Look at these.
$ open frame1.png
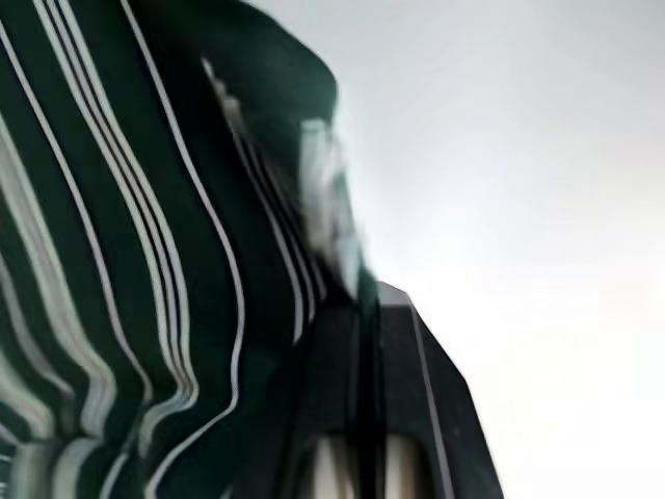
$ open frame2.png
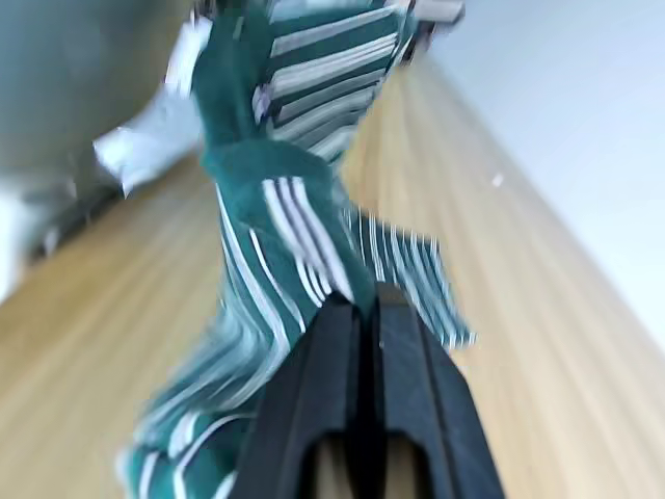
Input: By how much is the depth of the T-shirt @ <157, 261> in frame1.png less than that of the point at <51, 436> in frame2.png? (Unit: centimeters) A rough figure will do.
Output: 5
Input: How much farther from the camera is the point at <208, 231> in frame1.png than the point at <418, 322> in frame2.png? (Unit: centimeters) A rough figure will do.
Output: 3
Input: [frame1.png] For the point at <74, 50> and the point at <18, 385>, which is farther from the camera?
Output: point at <18, 385>
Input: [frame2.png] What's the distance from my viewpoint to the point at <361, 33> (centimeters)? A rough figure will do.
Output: 15
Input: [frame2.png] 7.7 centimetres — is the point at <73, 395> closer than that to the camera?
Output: No.
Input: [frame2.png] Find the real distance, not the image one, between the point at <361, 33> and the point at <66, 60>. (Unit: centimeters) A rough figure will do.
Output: 15
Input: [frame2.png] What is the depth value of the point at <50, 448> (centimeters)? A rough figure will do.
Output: 15
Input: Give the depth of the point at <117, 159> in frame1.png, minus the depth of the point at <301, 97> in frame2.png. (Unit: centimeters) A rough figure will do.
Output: -5
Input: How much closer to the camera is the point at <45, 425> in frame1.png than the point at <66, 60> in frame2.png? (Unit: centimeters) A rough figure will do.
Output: 3
